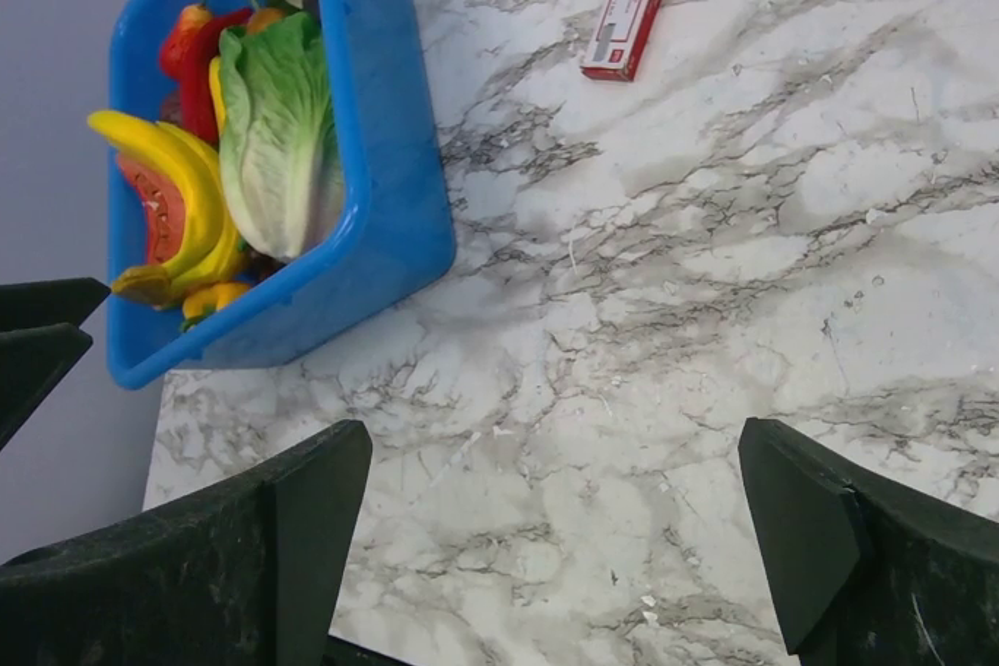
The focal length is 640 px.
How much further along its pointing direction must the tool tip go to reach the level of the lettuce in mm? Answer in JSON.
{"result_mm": 301}
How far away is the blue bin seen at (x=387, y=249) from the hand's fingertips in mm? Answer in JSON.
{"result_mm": 318}
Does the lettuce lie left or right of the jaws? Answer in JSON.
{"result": "left"}
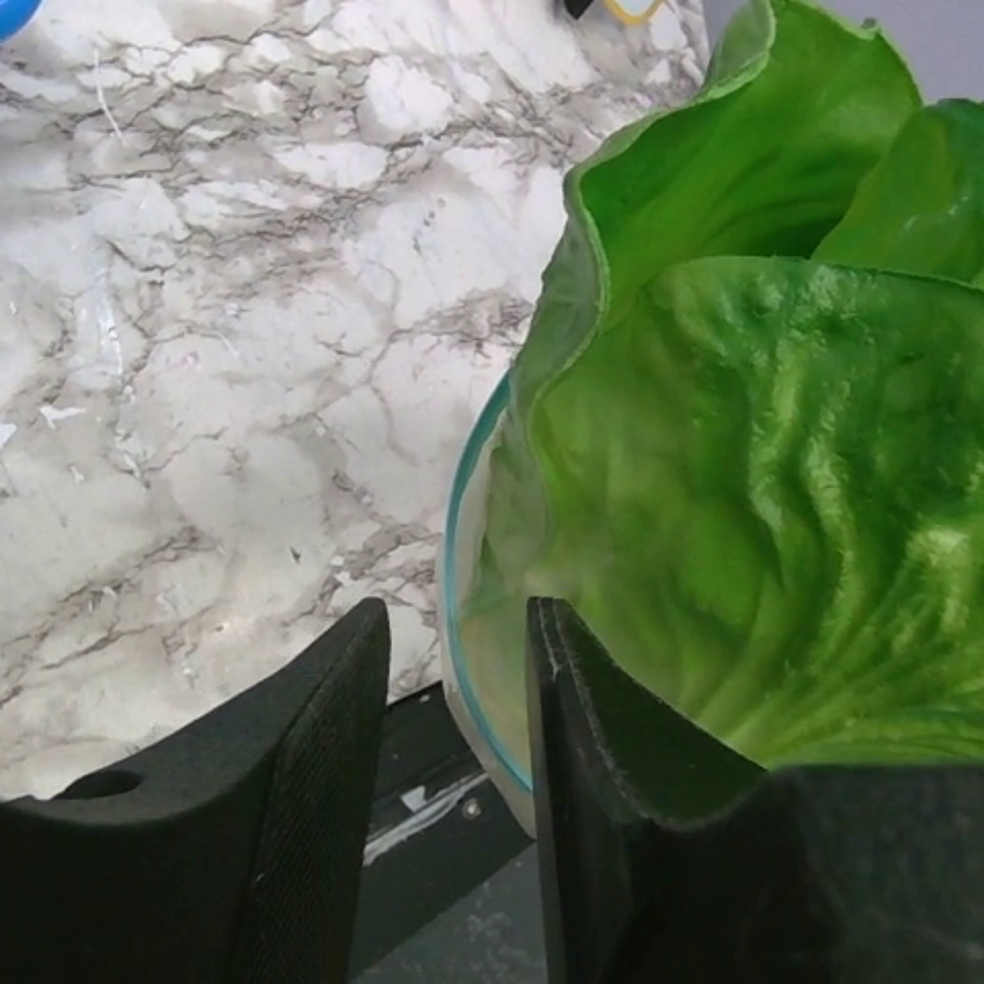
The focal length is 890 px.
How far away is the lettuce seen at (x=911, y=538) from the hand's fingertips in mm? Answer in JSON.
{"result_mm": 71}
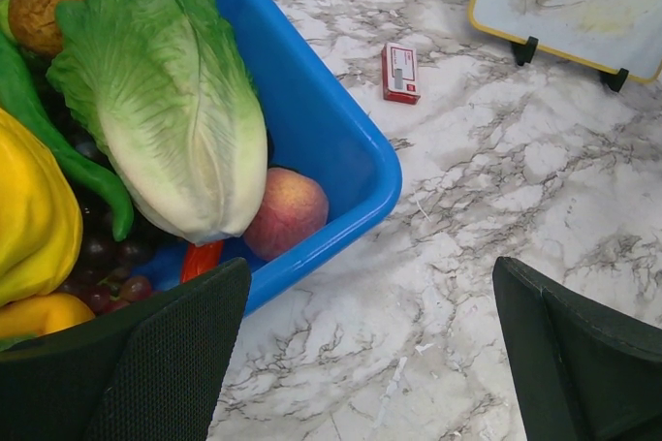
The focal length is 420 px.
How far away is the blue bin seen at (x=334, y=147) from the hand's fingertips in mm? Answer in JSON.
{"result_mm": 182}
